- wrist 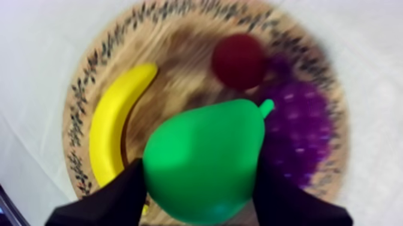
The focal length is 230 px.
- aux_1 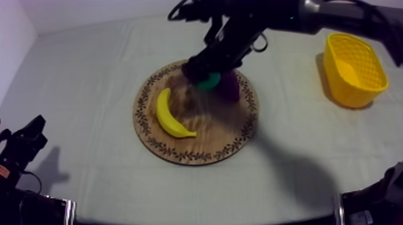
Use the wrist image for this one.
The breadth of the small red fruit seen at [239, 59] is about two inches.
